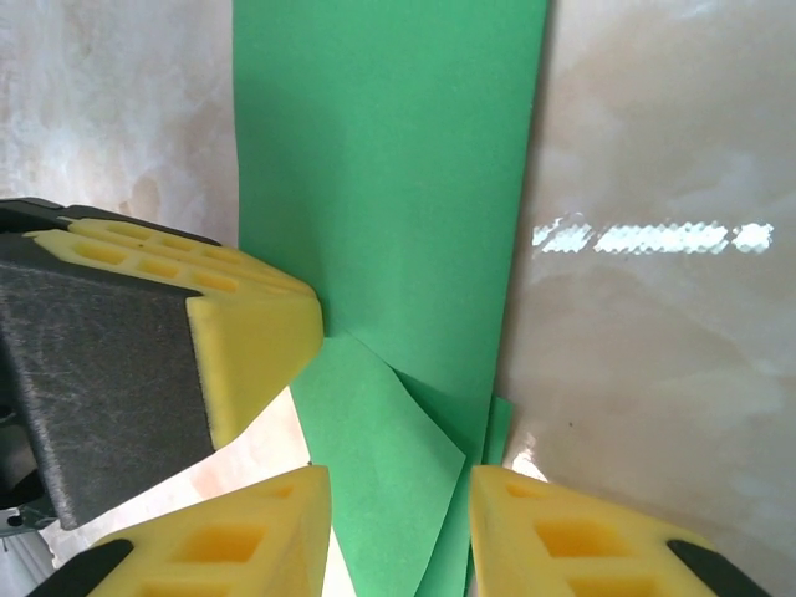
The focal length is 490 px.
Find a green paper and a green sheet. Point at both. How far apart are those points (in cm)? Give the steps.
Green paper: pixel (393, 465), depth ≈ 12.5 cm
Green sheet: pixel (382, 112), depth ≈ 10.9 cm
Gap across the image ≈ 8.4 cm
Depth gap = 12.5 - 10.9 = 1.6 cm
Straight-line distance = √(gap across the image² + depth gap²) = √(8.4² + 1.6²) = 8.6 cm
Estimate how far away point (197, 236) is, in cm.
14.5
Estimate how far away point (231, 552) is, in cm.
7.2
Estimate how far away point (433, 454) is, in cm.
11.5
